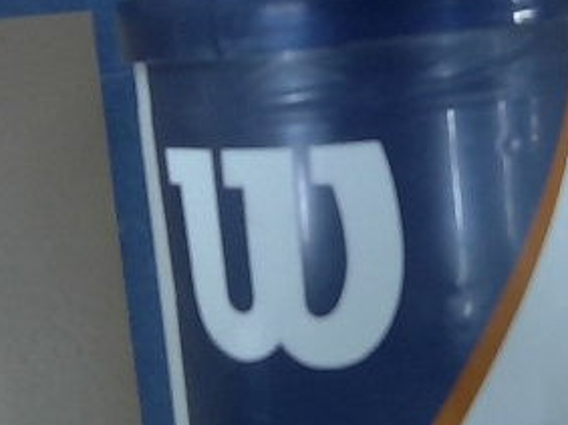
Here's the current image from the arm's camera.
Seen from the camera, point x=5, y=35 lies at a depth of 7.6 inches.
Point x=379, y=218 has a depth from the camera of 5.0 inches.
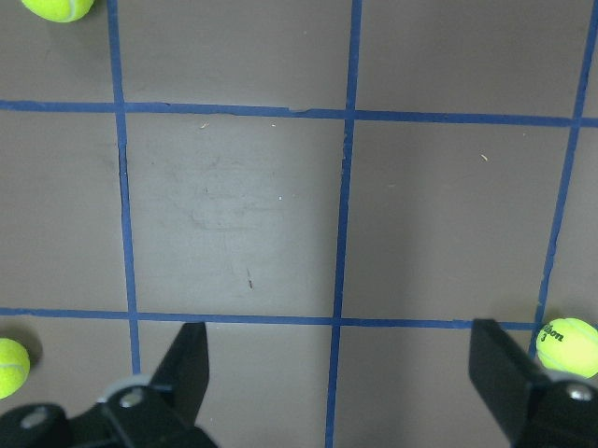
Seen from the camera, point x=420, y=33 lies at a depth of 17.3 inches.
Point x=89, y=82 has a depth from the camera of 17.6 inches.
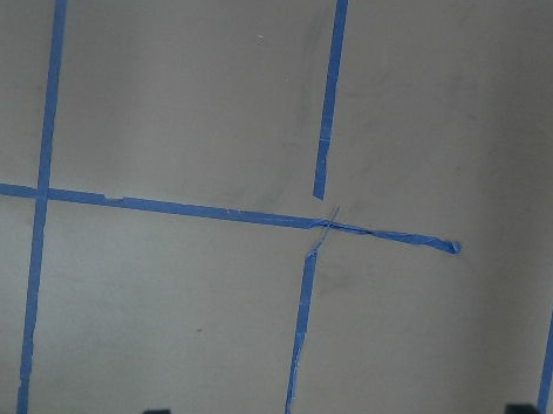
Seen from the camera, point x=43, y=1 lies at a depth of 18.9 inches.
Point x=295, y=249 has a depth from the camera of 19.6 inches.
